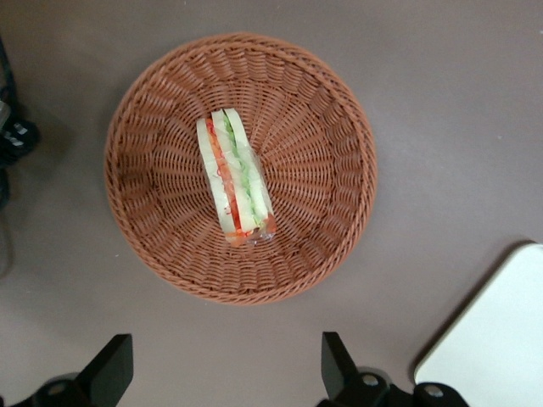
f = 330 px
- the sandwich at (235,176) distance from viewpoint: 31.0cm.
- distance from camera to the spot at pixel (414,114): 39.0cm.
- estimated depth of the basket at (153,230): 38.9cm.
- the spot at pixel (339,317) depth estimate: 45.6cm.
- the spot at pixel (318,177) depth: 39.2cm.
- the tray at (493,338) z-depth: 46.1cm.
